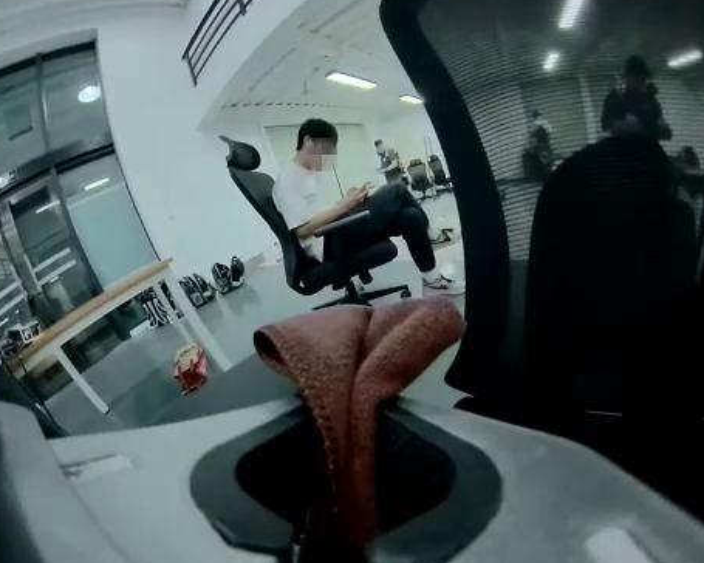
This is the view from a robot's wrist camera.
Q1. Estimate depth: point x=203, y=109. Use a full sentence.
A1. The photo places point x=203, y=109 at a depth of 2.37m.

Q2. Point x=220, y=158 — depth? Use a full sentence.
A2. Seen from the camera, point x=220, y=158 lies at a depth of 3.01m.

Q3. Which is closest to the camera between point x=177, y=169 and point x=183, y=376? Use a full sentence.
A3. Looking at point x=177, y=169 and point x=183, y=376, what sits nearer the lens is point x=183, y=376.

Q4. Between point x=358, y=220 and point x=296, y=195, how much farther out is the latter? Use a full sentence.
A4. The depth of point x=296, y=195 exceeds that of point x=358, y=220 by 0.14m.

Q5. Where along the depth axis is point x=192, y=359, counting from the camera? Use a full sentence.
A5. Along the camera's viewing axis, point x=192, y=359 is 1.24m out.

